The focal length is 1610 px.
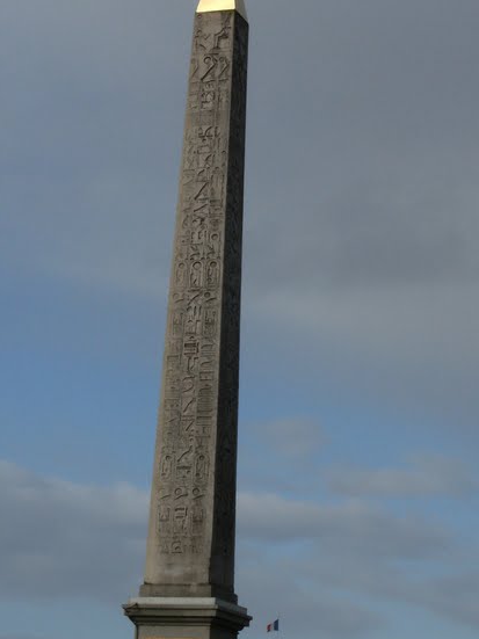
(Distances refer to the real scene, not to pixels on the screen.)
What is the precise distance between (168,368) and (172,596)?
4.50m

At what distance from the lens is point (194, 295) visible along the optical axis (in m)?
32.3

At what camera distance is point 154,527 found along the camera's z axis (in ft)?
105

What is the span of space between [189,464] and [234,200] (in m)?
5.68

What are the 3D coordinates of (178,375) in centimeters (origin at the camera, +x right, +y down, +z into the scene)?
(-122, 110, 3194)

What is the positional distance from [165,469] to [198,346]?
2.52 metres

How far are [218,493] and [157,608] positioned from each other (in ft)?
8.32

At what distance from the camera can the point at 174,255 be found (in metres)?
33.1

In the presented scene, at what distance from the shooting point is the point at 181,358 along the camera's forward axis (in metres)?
32.0

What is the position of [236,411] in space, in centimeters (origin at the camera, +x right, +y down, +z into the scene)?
(-7, 185, 3253)

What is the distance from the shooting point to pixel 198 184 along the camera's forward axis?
33.4m

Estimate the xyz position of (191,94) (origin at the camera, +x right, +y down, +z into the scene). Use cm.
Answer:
(-100, -474, 3403)

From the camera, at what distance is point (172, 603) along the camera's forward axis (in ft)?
102

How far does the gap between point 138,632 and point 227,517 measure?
290 cm

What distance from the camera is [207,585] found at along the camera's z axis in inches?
1232

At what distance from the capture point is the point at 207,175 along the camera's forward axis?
3330 cm

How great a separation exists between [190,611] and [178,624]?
562 mm

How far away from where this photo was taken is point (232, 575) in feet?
108
